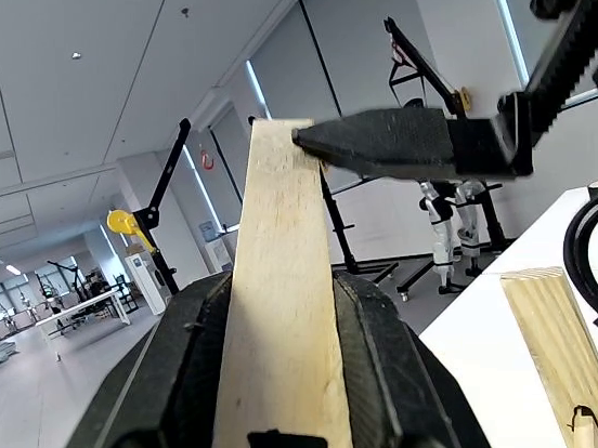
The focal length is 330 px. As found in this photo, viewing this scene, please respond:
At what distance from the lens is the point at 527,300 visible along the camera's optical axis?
23.5cm

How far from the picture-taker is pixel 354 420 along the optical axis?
2.42 inches

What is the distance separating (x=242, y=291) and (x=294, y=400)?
30 mm

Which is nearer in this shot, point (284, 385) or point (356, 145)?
point (284, 385)

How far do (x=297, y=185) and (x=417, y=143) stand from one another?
0.162 ft

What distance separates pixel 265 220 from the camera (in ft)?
0.356

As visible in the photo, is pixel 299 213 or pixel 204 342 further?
pixel 299 213

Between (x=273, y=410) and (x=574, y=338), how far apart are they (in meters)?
0.248

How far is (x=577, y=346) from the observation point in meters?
0.219

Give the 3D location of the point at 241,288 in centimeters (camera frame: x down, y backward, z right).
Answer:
(1.7, -8.6, -1.6)

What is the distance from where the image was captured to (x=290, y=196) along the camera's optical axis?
0.116 meters

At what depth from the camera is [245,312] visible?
0.081 metres

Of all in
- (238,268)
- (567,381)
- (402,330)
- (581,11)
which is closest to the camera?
(402,330)

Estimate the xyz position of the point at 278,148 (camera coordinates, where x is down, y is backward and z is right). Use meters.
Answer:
(-0.028, -0.127, -0.008)

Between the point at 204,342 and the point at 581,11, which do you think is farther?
the point at 581,11

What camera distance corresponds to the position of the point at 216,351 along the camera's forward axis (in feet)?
0.227

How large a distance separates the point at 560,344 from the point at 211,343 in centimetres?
26.0

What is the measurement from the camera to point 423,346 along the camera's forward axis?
6.0 cm

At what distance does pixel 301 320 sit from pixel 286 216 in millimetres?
41

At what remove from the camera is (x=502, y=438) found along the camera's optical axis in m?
0.360

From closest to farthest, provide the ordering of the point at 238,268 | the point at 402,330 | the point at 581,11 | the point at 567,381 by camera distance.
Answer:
the point at 402,330 → the point at 238,268 → the point at 581,11 → the point at 567,381

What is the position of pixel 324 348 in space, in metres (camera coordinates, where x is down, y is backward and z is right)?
(0.029, -0.075, 0.006)

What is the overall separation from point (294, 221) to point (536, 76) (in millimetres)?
107
